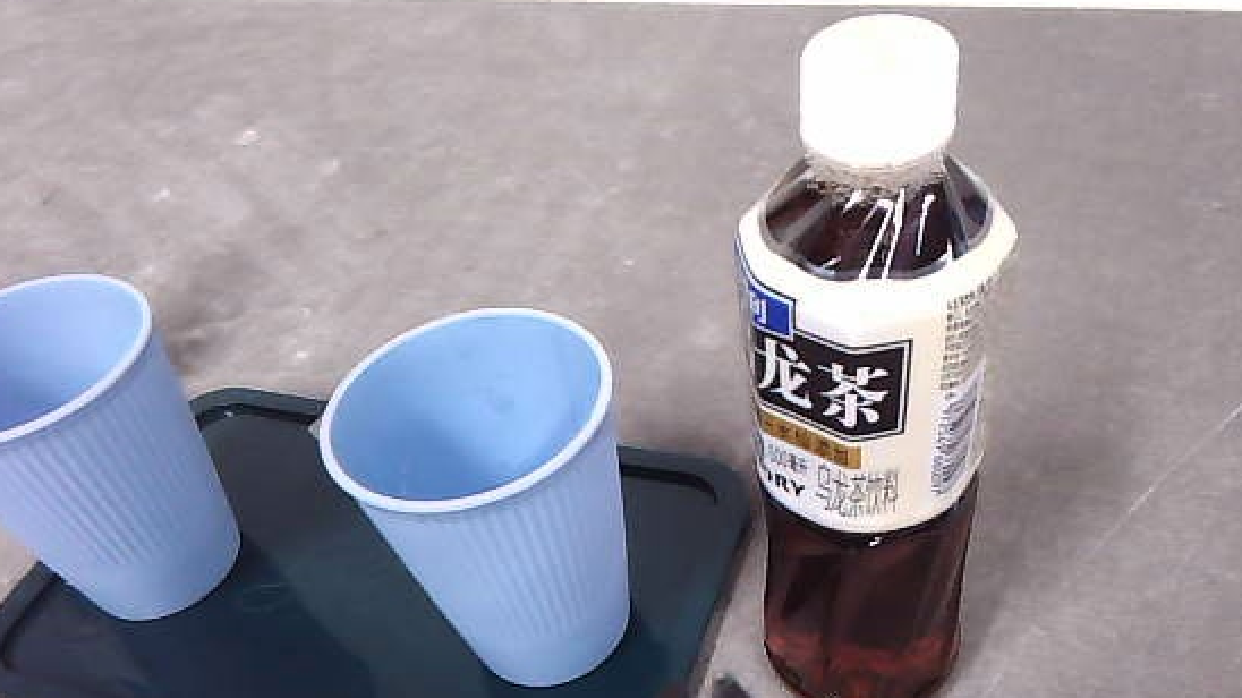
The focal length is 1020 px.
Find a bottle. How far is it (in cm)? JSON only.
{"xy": [875, 252], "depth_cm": 20.4}
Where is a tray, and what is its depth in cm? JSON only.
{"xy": [318, 678], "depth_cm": 35.5}
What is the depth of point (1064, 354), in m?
0.429
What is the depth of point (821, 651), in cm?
30.6
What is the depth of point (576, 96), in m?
0.618
